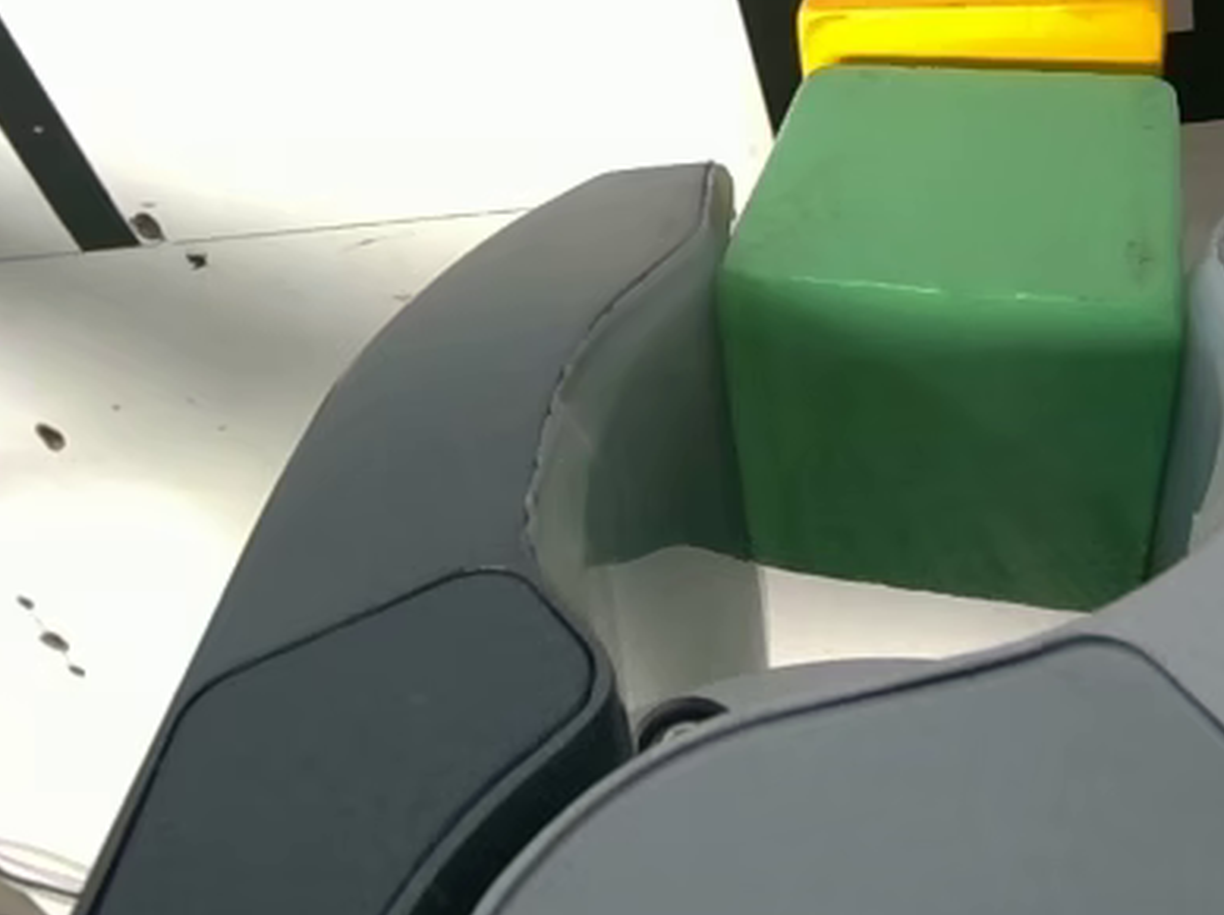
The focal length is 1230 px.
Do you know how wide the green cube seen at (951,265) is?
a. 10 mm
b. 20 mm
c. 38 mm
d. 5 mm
c

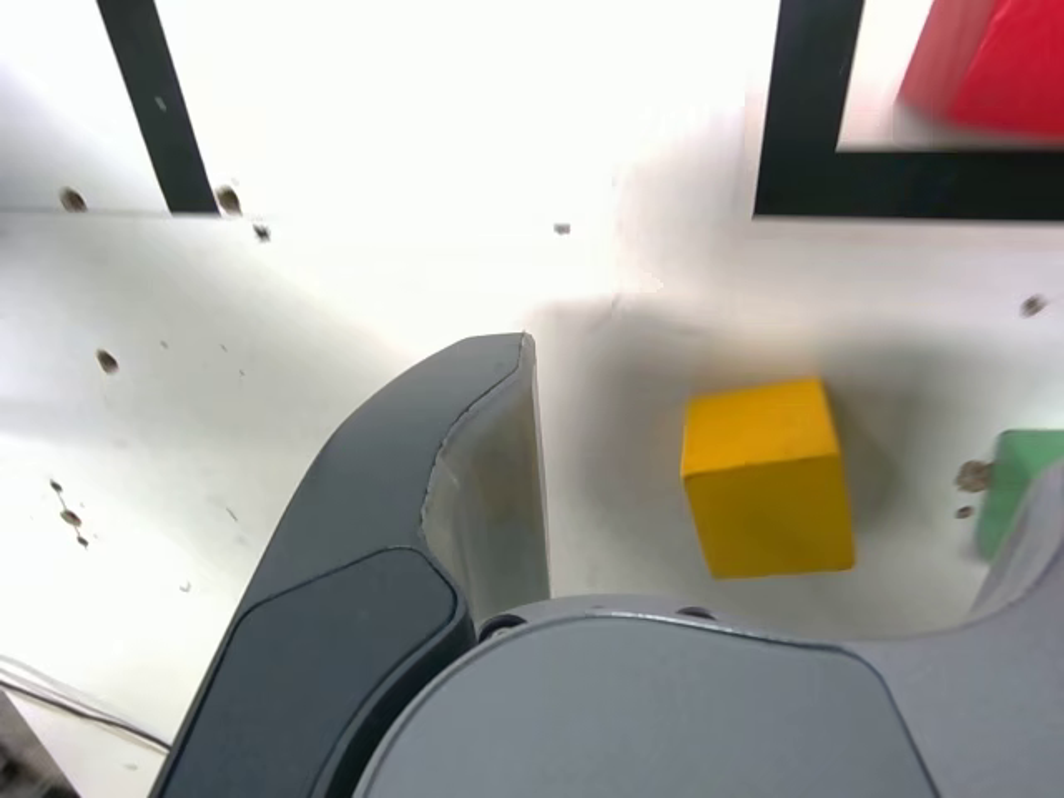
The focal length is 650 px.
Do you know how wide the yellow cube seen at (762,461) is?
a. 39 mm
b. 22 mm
a

